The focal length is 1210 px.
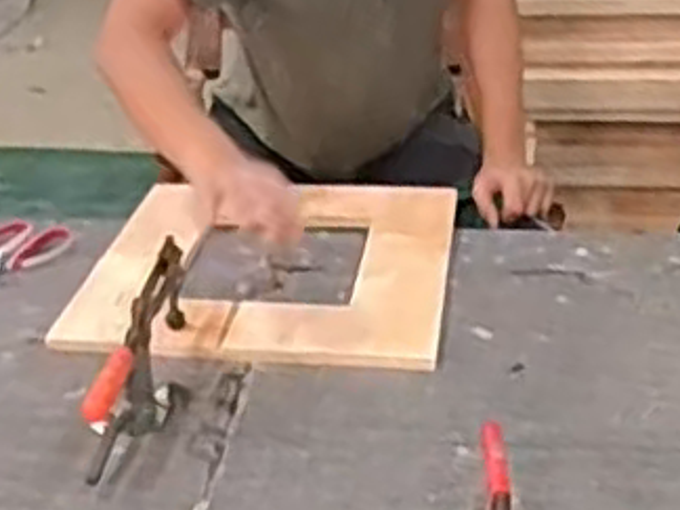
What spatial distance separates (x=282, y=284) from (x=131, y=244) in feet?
0.647

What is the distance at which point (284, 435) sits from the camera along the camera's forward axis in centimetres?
109.3

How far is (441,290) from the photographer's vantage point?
1.311 meters

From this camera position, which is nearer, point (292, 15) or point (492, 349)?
point (492, 349)

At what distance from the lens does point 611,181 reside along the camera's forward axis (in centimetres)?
226.1

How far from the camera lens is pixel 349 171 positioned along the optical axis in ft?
5.674

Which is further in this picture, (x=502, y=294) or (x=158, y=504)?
(x=502, y=294)

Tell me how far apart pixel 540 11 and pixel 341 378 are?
50.38 inches

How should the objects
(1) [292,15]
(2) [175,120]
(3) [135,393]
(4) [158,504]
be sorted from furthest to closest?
(1) [292,15] → (2) [175,120] → (3) [135,393] → (4) [158,504]

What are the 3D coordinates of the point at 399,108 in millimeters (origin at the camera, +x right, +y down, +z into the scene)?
(85, -207, 1704)

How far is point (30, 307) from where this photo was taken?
1338 mm

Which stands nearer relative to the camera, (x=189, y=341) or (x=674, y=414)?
(x=674, y=414)

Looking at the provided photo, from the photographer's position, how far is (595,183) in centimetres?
225.6

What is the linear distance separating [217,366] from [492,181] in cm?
53.7

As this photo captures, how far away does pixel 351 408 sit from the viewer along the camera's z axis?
3.690 ft

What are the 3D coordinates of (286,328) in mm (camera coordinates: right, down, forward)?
(-55, 76, 1257)

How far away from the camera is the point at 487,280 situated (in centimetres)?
138.5

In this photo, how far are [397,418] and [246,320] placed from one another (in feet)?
0.788

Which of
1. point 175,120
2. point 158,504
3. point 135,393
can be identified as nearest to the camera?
point 158,504

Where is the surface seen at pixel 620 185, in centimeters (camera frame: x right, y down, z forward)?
(52.8, -13.0, 225.8)

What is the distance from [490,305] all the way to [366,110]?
42.9cm

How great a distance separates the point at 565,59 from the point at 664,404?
1.181 metres

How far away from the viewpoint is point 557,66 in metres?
2.183
